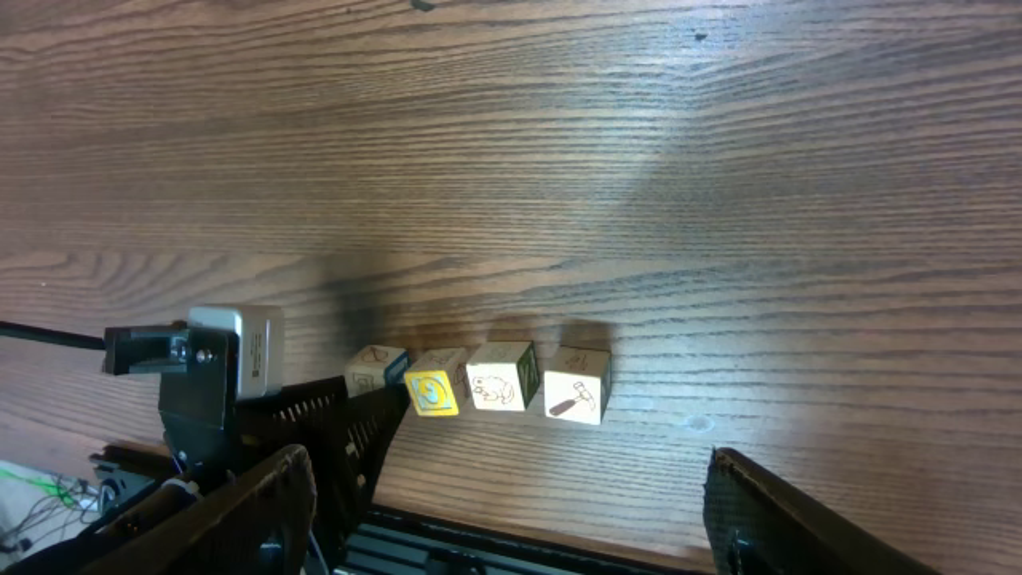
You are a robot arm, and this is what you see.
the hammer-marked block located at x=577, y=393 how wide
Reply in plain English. The width across the hammer-marked block located at x=577, y=393 works out to 3.3 cm.
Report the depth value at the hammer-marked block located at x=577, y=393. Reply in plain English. The hammer-marked block located at x=577, y=393 has a depth from the camera of 27.0 cm.
